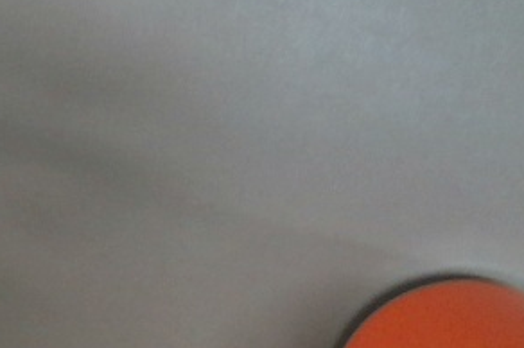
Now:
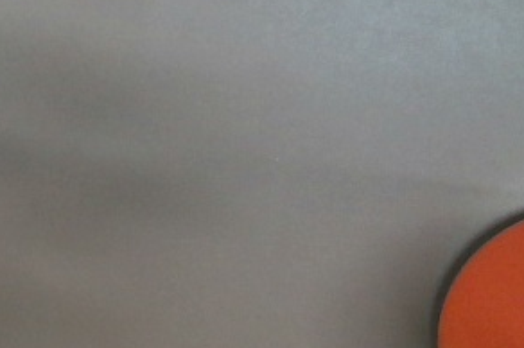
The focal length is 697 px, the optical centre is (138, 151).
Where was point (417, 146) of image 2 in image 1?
[331, 204]
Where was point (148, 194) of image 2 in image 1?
[67, 222]
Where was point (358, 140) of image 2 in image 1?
[275, 193]
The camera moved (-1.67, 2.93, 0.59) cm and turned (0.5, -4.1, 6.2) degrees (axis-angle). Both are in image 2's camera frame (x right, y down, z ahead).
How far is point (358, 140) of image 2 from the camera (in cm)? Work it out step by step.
Same point in image 1: (275, 193)
Lens distortion: small
With the camera's turn undone = (275, 193) rotated by (-0.5, 4.1, -6.2) degrees = (332, 182)
Disparity in y = 182 - 140 = 42 px
Pixels from centre = 182 - 151 = 31 px
Depth = (focal length * move down - pixels from centre * move ahead) / disparity = (697 * 2.93 - 31 * 0.59) / 42 = (2042.21 - 18.29) / 42 = 2023.92 / 42 = 48.2 cm
